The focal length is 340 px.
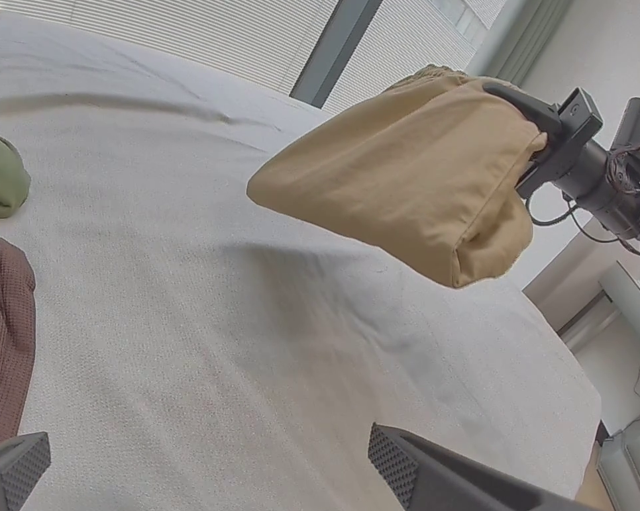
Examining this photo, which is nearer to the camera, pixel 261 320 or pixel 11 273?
pixel 11 273

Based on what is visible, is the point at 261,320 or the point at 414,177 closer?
the point at 414,177

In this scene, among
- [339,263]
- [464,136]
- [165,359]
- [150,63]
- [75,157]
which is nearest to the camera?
[165,359]

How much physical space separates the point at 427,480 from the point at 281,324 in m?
0.264

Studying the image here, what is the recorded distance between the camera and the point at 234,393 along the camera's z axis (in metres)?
0.244

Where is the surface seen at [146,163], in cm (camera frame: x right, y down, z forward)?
(-21.2, -12.1, 38.6)

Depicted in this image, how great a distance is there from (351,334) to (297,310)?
0.071 metres

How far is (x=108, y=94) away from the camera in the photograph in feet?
1.462

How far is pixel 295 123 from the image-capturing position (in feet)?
3.203

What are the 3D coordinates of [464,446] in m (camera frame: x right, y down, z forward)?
(0.175, 0.209, 0.366)

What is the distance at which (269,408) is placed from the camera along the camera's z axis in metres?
0.253

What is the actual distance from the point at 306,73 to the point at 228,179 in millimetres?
1193

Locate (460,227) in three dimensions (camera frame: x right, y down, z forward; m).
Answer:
(0.085, -0.017, 0.212)

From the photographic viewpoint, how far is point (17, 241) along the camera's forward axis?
0.202 metres

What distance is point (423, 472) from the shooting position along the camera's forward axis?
75 mm

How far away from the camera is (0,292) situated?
15.9 centimetres

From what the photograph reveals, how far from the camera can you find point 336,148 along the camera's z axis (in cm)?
30.8

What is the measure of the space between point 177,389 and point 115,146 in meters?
0.327

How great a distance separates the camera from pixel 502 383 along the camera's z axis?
52.9 cm

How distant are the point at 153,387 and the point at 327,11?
1583 millimetres

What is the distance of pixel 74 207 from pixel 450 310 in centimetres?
57.4

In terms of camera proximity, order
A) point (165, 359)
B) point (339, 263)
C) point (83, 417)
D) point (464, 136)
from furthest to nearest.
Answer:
1. point (339, 263)
2. point (464, 136)
3. point (165, 359)
4. point (83, 417)

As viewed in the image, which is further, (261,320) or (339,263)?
(339,263)
